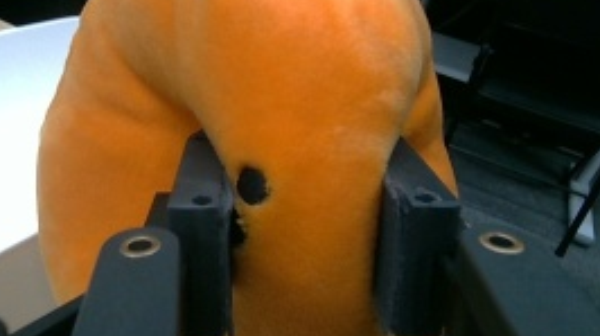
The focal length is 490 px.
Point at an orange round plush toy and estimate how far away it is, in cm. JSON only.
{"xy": [253, 41], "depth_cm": 7.5}
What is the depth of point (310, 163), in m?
0.075
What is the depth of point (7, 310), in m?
0.196
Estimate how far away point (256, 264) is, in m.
0.080
